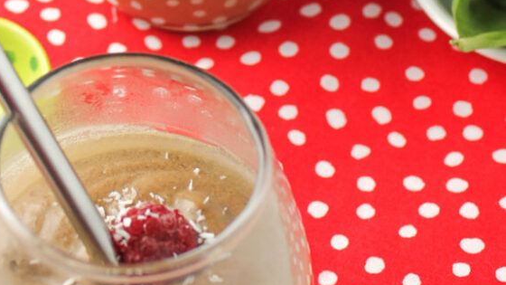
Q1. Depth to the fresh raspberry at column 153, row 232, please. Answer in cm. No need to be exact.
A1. 45

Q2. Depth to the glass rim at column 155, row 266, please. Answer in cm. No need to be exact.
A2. 41

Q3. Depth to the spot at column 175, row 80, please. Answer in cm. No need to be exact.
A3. 47

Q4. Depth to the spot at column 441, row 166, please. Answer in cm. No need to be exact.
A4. 58

